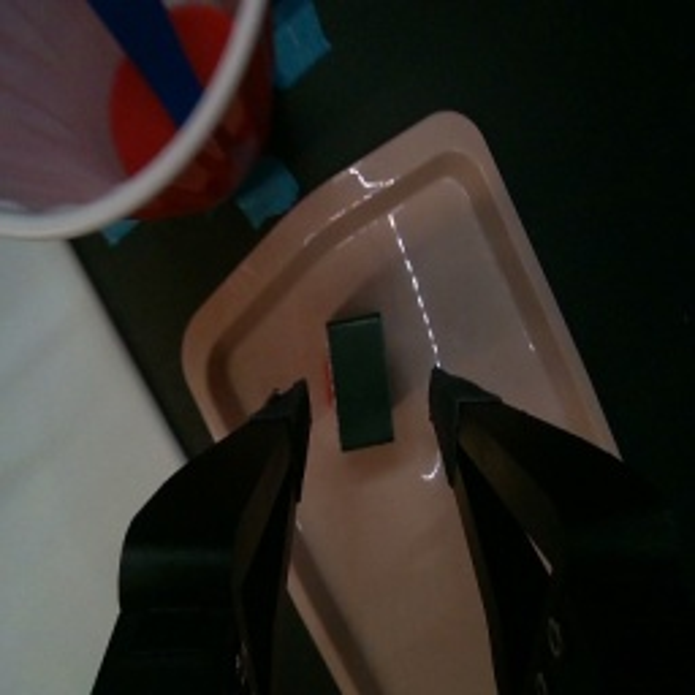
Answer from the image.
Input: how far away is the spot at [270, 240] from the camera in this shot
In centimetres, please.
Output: 20.6 centimetres
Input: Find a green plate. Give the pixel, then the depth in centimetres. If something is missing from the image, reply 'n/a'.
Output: n/a
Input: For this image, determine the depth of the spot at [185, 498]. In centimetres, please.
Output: 8.1 centimetres
